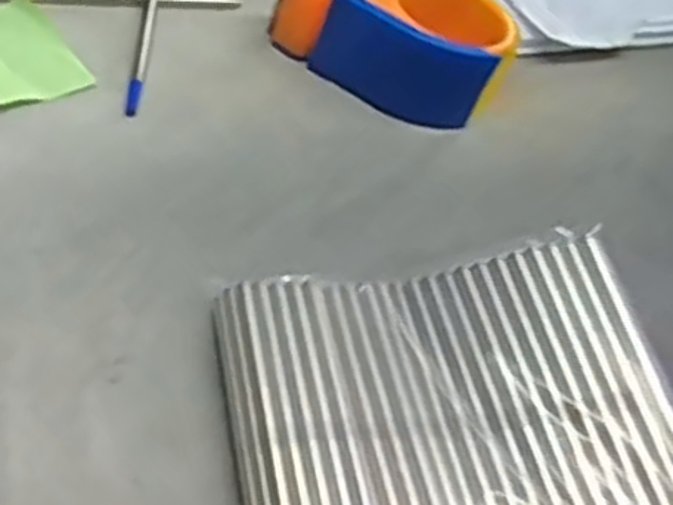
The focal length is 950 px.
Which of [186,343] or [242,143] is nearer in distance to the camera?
[186,343]

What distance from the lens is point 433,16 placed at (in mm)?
586

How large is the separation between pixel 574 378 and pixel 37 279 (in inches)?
9.59

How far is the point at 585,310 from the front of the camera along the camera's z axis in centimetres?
45.6

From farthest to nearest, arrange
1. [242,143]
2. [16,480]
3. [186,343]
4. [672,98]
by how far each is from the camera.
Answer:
1. [672,98]
2. [242,143]
3. [186,343]
4. [16,480]

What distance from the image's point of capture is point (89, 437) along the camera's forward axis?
40.5 cm

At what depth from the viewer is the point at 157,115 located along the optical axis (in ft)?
1.777

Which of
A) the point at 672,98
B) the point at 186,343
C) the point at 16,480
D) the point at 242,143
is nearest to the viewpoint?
the point at 16,480

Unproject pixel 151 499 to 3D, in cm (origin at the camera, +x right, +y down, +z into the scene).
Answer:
(-7.8, 10.3, 39.8)

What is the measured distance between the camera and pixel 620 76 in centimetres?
67.1

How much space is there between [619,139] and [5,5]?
0.390 metres

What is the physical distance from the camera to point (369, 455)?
0.407m

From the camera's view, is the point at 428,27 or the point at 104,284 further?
the point at 428,27

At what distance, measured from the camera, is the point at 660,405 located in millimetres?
438

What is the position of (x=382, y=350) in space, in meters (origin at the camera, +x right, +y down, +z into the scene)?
(0.018, 0.043, 0.446)

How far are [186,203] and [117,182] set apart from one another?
0.040 metres

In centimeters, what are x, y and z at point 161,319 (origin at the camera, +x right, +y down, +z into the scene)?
(-8.4, 3.3, 45.5)

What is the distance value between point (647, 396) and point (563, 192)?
6.87 inches

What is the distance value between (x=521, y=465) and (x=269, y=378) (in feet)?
0.343

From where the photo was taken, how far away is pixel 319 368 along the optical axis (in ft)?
1.403

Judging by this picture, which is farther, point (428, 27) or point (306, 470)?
point (428, 27)

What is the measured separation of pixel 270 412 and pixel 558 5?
41.4 centimetres

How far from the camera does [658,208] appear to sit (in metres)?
0.596
